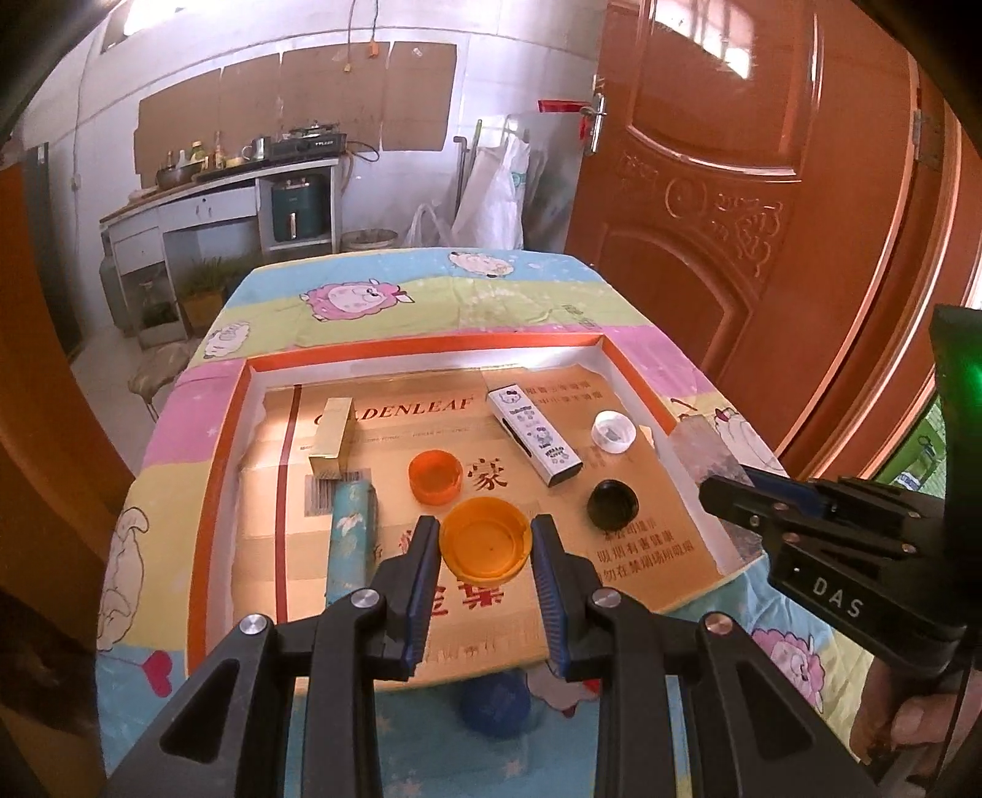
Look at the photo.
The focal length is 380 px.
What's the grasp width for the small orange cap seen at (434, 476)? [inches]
Something like 1.2 in.
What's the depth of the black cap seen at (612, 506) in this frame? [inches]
About 8.2 in from the camera.
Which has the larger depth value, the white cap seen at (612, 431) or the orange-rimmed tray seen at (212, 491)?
The white cap is further.
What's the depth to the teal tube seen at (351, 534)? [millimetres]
175 mm.
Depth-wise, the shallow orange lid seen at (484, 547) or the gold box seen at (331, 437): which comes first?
Closer: the shallow orange lid
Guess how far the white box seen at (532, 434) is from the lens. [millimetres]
235 mm.
